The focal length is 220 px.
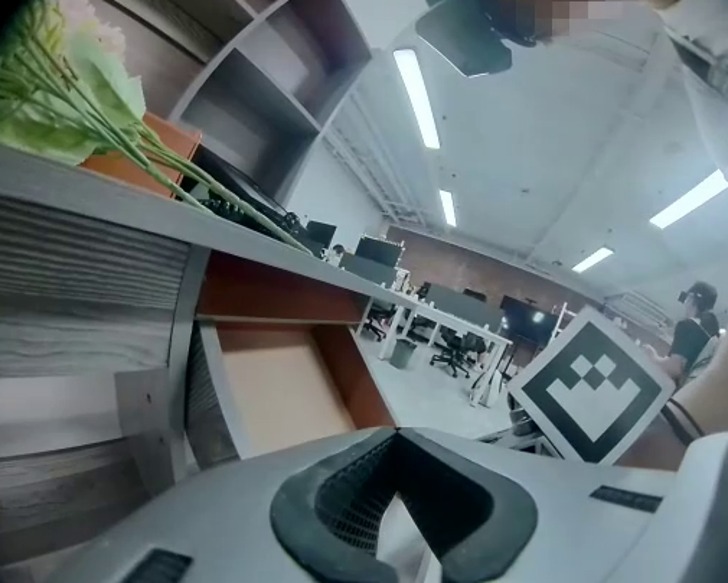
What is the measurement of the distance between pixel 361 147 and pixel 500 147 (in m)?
2.404

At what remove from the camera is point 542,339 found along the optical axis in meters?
3.590

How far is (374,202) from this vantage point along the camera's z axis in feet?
17.280

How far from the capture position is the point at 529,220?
3.141m

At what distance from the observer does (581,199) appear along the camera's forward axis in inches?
71.14

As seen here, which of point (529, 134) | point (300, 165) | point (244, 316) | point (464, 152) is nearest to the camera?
point (244, 316)

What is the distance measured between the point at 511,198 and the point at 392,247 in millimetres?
2234

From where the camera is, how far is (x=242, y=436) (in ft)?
0.325

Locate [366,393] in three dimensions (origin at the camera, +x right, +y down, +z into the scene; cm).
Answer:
(0.2, 12.8, 25.6)

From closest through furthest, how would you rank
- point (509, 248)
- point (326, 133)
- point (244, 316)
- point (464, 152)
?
point (244, 316) → point (464, 152) → point (326, 133) → point (509, 248)

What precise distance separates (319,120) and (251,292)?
1.652ft

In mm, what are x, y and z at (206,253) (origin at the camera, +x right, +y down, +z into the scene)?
(-86, -22, 108)

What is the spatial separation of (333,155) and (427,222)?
102.30 inches

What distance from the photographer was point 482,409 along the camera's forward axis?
6.346 feet

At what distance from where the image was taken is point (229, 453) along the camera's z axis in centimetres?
9.4

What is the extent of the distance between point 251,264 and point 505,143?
312.8 centimetres

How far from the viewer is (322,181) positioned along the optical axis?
391.5 centimetres

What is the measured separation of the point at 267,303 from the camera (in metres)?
0.160

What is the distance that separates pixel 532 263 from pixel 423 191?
2931 mm

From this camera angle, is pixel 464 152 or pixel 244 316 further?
pixel 464 152

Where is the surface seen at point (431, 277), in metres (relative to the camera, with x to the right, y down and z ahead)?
(1.569, -0.340, 4.913)

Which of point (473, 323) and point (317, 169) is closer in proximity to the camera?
point (473, 323)

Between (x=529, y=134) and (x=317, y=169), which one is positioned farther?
(x=317, y=169)
